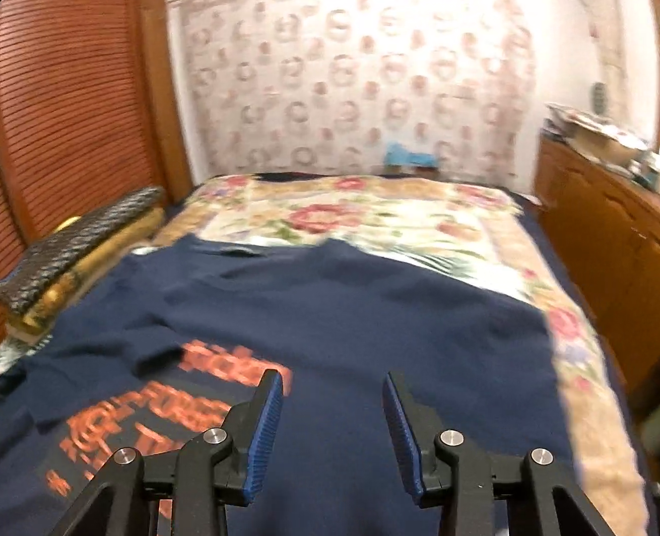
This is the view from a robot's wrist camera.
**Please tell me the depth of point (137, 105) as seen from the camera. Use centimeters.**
It's roughly 99.2 cm from the lens.

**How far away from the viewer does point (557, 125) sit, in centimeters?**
Estimated at 133.2 cm.

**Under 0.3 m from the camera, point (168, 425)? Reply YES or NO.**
YES.

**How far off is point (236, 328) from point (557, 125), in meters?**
Best guess: 2.017 m.

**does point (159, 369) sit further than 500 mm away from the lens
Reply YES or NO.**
NO.

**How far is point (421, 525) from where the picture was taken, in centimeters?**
About 11.7 cm.

